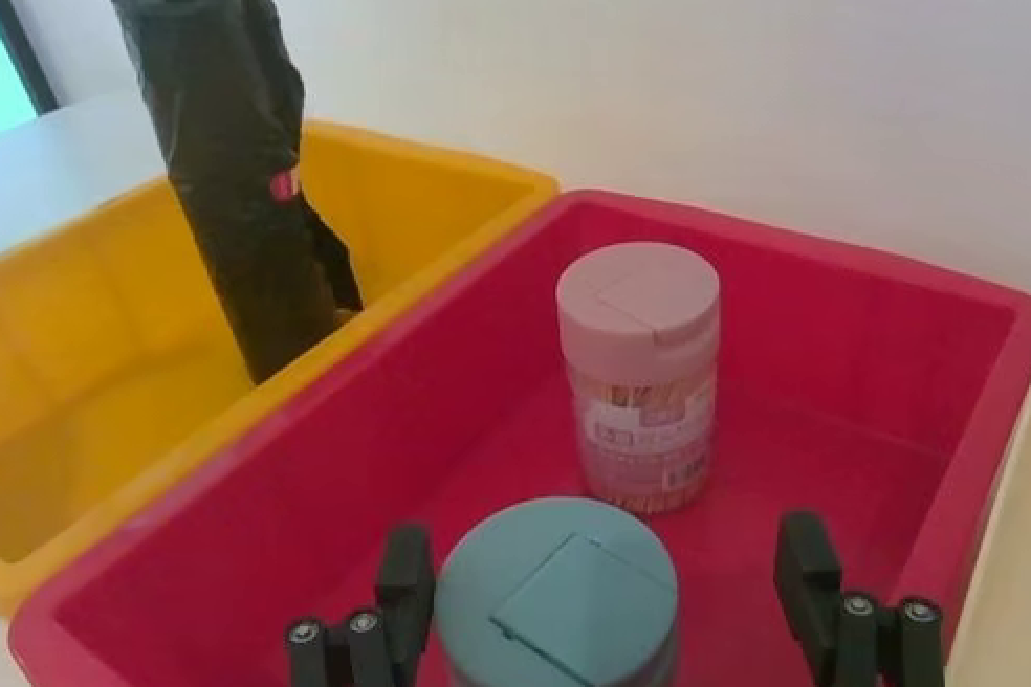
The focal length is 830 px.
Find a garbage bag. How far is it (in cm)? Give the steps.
Pixel: (221, 82)
Opposite edges: (174, 186), (298, 146)
Span in the image = sqrt((298 - 174)**2 + (186 - 146)**2) = 130 px
Actual span ~ 4.6 cm
Distance from the camera = focal length * actual span / span in the image = 830 * 4.6 / 130 = 29.4 cm
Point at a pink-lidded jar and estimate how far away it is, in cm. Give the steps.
Pixel: (640, 317)
Opposite edges: (571, 378), (715, 378)
Span in the image = 715 - 571 = 144 px
Actual span ~ 4.4 cm
Distance from the camera = focal length * actual span / span in the image = 830 * 4.4 / 144 = 25.4 cm
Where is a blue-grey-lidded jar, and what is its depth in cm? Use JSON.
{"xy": [556, 610], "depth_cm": 16.1}
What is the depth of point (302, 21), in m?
0.51
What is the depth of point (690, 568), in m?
0.27
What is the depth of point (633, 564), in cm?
16.6
